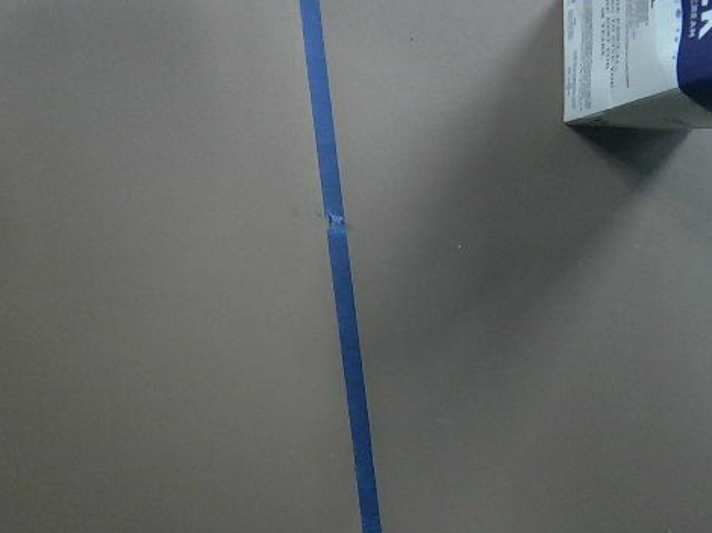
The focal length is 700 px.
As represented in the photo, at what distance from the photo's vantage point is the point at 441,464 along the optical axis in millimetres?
372

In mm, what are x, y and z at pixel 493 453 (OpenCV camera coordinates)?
(72, 98, 373)

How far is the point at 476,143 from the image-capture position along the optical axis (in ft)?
1.173

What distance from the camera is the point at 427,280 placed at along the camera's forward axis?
1.189ft

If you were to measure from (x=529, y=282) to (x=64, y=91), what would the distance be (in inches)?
9.88

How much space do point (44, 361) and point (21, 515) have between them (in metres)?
0.079

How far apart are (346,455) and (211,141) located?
0.570 feet

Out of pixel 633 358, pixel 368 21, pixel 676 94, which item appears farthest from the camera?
pixel 633 358

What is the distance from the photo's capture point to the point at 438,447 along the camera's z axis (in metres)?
0.371

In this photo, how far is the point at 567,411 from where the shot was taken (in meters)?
0.373

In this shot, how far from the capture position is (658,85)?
10.33 inches

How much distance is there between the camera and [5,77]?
1.118 feet

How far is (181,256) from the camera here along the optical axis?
354 millimetres

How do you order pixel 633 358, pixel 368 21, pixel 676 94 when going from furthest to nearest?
pixel 633 358, pixel 368 21, pixel 676 94

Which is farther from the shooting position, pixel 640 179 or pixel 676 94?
pixel 640 179

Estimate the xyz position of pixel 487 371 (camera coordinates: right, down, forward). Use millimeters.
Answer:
(68, 55, 369)

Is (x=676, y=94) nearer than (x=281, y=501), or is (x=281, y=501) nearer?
(x=676, y=94)

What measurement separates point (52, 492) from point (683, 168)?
0.364 meters

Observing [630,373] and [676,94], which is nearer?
[676,94]

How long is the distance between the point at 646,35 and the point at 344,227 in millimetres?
165

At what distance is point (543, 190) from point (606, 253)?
0.158 feet

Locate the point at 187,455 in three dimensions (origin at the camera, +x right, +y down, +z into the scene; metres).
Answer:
(-0.085, 0.095, 0.363)

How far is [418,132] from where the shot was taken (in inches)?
13.99
